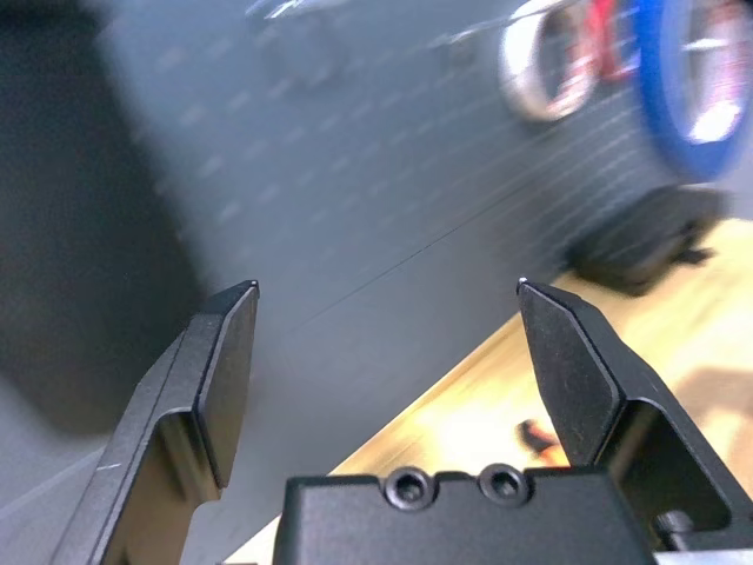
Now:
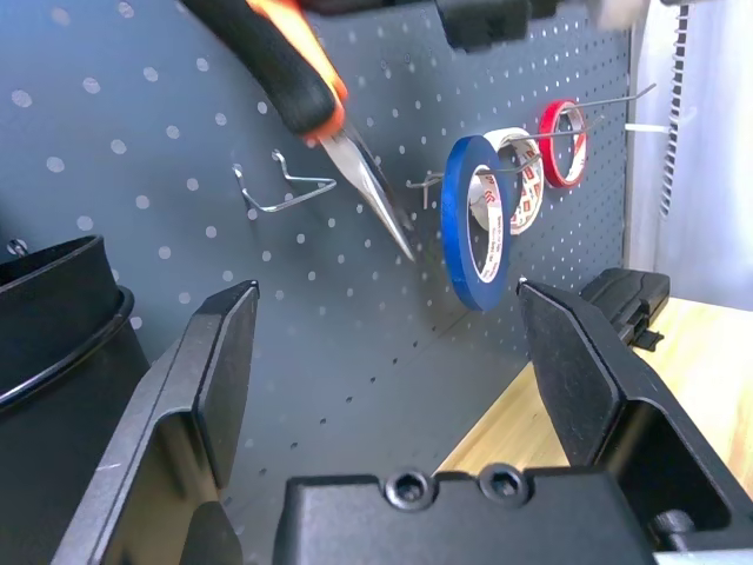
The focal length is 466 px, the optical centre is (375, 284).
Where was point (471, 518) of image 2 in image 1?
on the gripper
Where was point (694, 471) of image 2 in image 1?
on the gripper
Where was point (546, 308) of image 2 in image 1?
on the gripper
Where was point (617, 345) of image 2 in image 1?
on the gripper
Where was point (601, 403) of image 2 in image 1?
on the gripper
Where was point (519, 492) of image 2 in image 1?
on the gripper
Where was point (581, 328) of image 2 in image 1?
on the gripper
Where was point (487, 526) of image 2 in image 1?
on the gripper
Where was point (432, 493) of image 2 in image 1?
on the gripper
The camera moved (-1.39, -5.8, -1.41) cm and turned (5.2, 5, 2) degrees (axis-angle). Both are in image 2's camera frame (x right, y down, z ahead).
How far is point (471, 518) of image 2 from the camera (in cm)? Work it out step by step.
In image 1: it moves with the camera, so can't triangulate
Estimated depth ≈ 5.6 cm
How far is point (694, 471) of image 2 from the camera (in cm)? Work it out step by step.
In image 1: it moves with the camera, so can't triangulate
Estimated depth ≈ 7.0 cm
